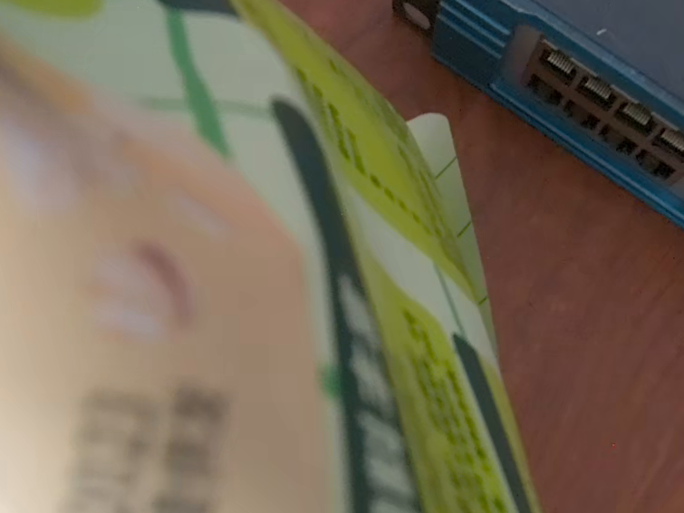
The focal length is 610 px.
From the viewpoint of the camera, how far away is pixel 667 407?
0.195 metres

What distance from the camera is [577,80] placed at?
0.194 meters

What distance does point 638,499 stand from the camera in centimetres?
18.7

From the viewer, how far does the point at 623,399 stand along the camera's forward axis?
19.6cm

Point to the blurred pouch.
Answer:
(14, 387)

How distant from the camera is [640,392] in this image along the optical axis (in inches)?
7.74

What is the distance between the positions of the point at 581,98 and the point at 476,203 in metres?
0.045

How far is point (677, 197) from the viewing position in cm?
20.1

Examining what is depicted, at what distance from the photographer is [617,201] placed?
21.6 cm

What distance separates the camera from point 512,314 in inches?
8.09

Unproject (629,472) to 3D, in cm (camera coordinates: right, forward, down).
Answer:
(9.6, 18.9, 6.7)

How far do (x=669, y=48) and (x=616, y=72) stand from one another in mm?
17

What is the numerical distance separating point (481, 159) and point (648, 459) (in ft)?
0.367

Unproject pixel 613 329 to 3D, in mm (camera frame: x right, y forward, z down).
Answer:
(94, 203, 24)

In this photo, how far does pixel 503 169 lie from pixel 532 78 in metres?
0.029

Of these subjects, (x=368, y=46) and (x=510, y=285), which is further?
(x=368, y=46)

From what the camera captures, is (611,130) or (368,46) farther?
(368,46)
